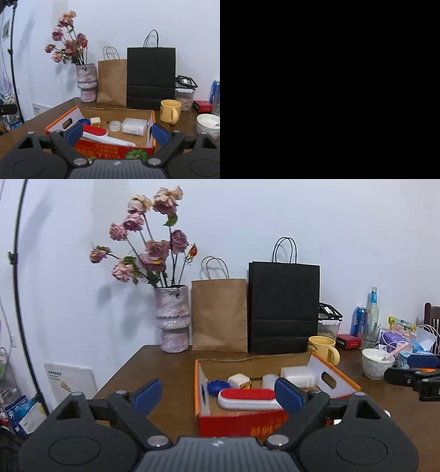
Measured from the camera, the closer of the yellow mug at 170,111 and the brown bag at 112,82 is the yellow mug.
The camera sees the spot at pixel 93,91 at a depth of 0.806m.
From the brown bag at 112,82 to the yellow mug at 170,111 it is 0.379m.
